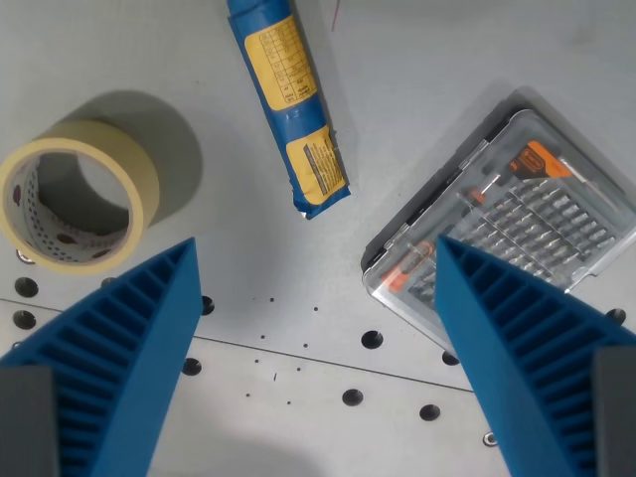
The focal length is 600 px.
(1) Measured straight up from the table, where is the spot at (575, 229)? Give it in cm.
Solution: 1.9 centimetres
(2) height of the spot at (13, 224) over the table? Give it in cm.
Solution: 5.5 centimetres
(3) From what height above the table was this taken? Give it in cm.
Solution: 41.7 centimetres
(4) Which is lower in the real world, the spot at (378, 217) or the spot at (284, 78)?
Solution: The spot at (378, 217)
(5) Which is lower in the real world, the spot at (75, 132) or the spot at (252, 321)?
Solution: The spot at (252, 321)
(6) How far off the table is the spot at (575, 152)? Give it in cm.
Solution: 1.9 centimetres
